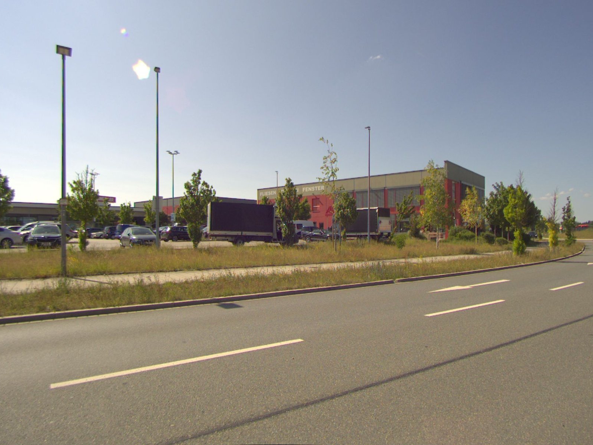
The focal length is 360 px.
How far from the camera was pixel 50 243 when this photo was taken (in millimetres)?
17483

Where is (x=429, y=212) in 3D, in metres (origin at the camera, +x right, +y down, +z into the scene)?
(11.04, -0.78, 31.01)

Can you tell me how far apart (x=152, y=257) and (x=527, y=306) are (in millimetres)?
13257

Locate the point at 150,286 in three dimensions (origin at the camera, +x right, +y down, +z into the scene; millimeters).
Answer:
(-3698, 1544, 9034)

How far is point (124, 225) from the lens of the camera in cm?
4280

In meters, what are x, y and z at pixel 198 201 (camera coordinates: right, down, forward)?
(-6.16, -1.24, 22.56)

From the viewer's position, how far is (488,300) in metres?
8.19

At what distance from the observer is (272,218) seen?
2906 centimetres

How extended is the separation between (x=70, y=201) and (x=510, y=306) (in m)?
18.9

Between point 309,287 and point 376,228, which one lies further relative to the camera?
point 376,228

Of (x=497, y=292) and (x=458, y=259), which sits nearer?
(x=497, y=292)

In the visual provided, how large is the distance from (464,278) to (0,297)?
13.1 meters

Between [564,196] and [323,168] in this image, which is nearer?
[323,168]

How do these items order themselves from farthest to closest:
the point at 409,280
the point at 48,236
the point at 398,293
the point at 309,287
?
1. the point at 48,236
2. the point at 409,280
3. the point at 309,287
4. the point at 398,293

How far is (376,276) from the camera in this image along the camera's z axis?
12288 mm

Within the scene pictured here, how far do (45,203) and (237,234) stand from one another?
60206 millimetres

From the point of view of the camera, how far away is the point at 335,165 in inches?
856

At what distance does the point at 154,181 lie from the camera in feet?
69.8

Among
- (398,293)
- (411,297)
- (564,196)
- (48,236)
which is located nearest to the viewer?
(411,297)

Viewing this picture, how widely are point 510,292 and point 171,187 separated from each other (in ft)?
135

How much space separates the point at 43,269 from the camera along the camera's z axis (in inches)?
443

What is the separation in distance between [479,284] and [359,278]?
348 cm

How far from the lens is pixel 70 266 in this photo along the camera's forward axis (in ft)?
39.1
